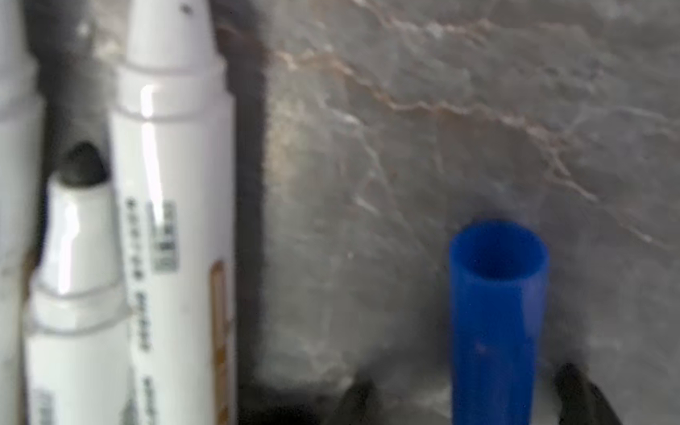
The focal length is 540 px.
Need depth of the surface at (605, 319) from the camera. 87 mm
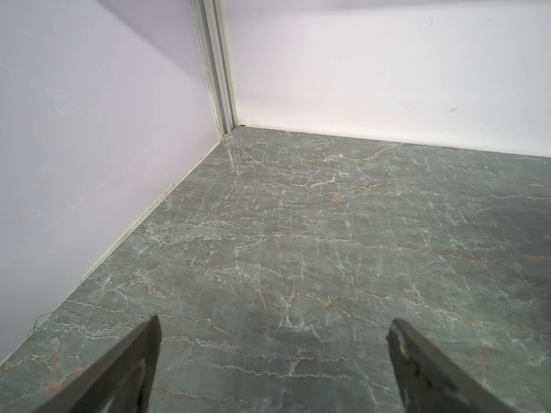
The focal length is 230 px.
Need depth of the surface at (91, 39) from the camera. 236 mm
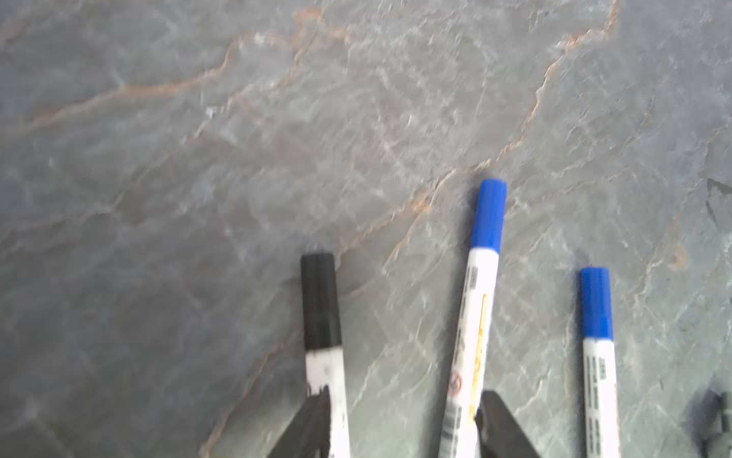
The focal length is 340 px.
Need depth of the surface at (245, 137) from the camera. 148 mm
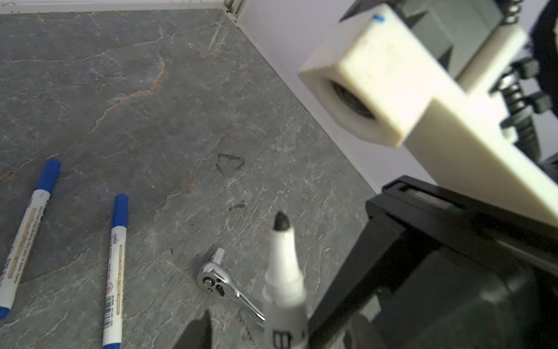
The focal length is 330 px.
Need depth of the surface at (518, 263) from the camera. 95 mm
